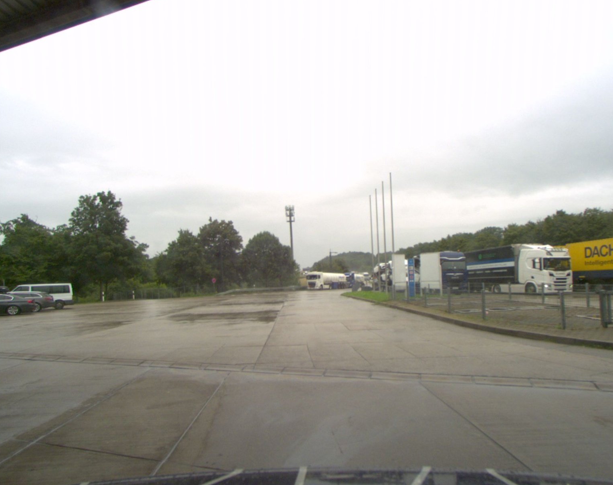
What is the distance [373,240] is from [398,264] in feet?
42.3

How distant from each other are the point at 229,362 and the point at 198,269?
49.5 metres

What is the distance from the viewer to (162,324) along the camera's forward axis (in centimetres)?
1514

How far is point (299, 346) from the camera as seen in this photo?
891 cm

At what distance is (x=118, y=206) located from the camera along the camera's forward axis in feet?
149

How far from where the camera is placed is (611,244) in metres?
26.1

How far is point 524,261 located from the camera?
28.7 m

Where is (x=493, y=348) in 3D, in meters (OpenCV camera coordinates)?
(4.24, 2.43, 8.15)

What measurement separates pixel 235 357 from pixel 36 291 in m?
26.4

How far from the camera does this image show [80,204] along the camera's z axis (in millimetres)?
43480

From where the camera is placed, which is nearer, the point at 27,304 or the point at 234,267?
the point at 27,304

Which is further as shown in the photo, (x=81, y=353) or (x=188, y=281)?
(x=188, y=281)

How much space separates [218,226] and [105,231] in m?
19.3

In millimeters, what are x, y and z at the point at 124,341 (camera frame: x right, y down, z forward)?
(-5522, 2985, 10650)

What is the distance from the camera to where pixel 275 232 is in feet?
218

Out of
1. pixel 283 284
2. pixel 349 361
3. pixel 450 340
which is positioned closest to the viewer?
pixel 349 361

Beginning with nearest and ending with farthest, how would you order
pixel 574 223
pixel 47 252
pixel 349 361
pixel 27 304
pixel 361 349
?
pixel 349 361 → pixel 361 349 → pixel 27 304 → pixel 47 252 → pixel 574 223

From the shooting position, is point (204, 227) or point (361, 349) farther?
point (204, 227)

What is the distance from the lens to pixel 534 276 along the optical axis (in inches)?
1085

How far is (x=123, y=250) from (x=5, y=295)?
22.0 m

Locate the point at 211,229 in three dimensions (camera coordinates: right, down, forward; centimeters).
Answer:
(-1516, -188, 5779)

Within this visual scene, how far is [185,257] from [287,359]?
161 ft

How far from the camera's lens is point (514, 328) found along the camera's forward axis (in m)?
9.91
